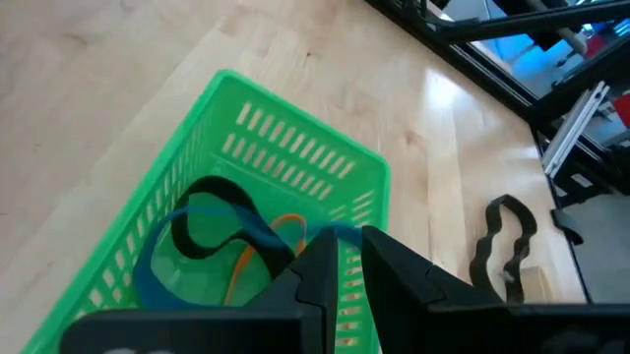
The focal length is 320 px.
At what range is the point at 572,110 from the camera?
48.0 centimetres

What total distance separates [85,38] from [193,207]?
0.431 feet

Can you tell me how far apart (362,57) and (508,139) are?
0.845ft

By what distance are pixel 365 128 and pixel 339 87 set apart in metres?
0.049

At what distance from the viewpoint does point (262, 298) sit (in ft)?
0.203

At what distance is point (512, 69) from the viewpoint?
0.552 m

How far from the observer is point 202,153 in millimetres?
183

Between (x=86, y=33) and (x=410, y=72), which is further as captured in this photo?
(x=410, y=72)

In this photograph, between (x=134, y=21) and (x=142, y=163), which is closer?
(x=142, y=163)

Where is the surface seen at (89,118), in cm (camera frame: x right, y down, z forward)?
(-12.7, -3.4, 17.5)

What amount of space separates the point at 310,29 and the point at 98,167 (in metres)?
0.250

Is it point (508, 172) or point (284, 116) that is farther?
point (508, 172)

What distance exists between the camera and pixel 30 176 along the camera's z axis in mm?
148

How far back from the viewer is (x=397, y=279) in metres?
0.071

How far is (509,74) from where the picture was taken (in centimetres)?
53.0

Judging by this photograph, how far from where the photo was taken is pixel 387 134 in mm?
310

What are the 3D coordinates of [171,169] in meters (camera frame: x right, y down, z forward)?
(-0.062, -0.005, 0.134)
